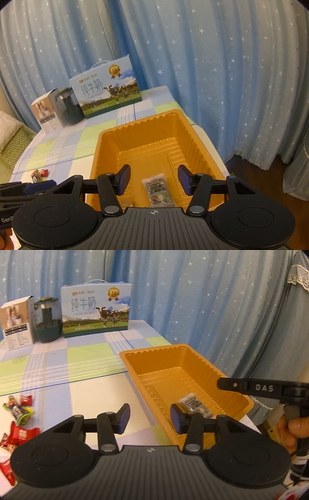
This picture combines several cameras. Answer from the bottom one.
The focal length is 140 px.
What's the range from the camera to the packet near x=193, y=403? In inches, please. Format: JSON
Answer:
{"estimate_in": 11.7}
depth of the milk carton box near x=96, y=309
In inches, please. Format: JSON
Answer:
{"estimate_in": 19.1}
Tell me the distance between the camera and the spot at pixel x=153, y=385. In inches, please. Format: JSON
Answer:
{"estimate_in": 14.1}
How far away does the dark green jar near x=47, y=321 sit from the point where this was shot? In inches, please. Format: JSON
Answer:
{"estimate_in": 16.0}
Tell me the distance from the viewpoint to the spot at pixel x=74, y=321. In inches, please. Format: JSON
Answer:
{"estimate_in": 18.3}
